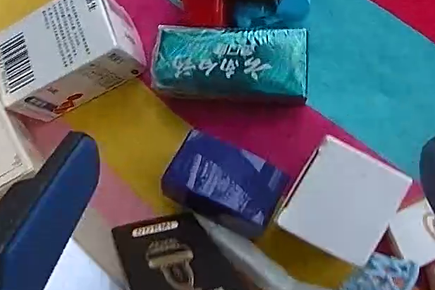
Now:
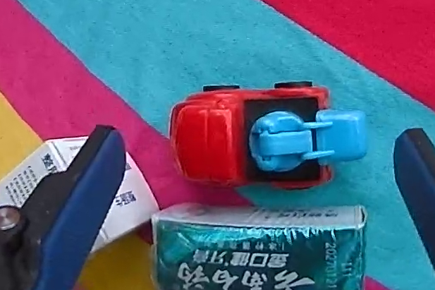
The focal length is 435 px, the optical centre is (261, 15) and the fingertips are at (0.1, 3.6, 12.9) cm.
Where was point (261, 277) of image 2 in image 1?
[235, 63]
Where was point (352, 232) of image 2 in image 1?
[300, 41]
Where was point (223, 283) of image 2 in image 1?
[206, 69]
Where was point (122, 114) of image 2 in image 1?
out of view
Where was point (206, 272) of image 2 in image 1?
[193, 61]
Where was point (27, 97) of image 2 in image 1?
out of view
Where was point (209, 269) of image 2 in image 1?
[196, 58]
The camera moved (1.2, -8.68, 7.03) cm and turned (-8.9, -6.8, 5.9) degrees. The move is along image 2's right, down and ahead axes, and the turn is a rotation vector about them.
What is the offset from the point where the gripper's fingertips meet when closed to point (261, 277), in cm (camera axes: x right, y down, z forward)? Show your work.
In image 1: (235, 63)
Lens distortion: too large to triangulate
Depth by eye ≈ 11.7 cm
Right of the camera ≈ 0.0 cm
Down from the camera ≈ 8.1 cm
Offset = (right, down, depth) - fingertips = (0.0, 8.1, 11.7) - (0.1, 3.6, 12.9) = (-0.1, 4.5, -1.2) cm
Between the fingers? no
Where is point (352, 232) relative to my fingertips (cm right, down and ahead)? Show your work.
In image 1: (300, 41)
Lens distortion: too large to triangulate
Depth by eye ≈ 11.6 cm
Right of the camera ≈ 2.7 cm
Down from the camera ≈ 6.5 cm
Offset = (right, down, depth) - fingertips = (2.7, 6.5, 11.6) - (0.1, 3.6, 12.9) = (2.6, 2.9, -1.3) cm
Between the fingers? no
